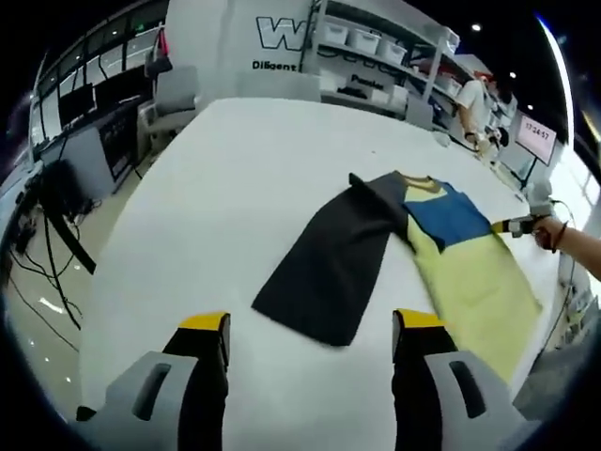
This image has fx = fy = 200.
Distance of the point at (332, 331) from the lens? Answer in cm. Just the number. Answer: 14.7
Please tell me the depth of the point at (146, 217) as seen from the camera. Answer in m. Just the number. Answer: 0.201
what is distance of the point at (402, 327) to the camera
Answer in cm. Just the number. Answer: 7.4
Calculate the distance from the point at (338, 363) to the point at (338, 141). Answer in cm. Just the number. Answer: 45.8
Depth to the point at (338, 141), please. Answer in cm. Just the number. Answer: 45.6
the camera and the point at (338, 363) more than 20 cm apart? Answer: No
